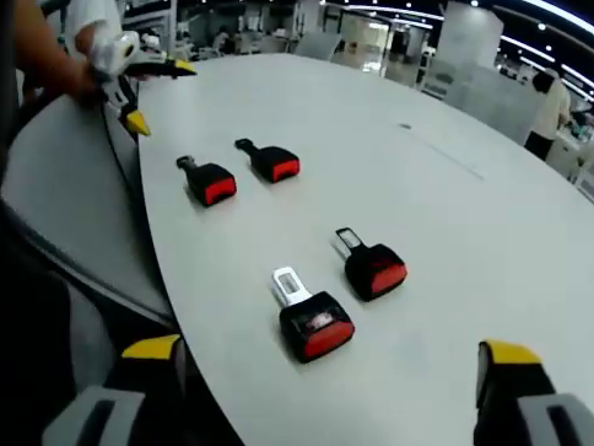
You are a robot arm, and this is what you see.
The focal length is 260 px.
the spot at pixel <114, 132> vs the spot at pixel <405, 289> depth delta	14.4 cm.
the spot at pixel <330, 152> observed depth	45.4 cm.
distance camera to the spot at pixel <200, 78>	98.7 cm.
viewer distance to the spot at pixel <420, 93>	104.8 cm.
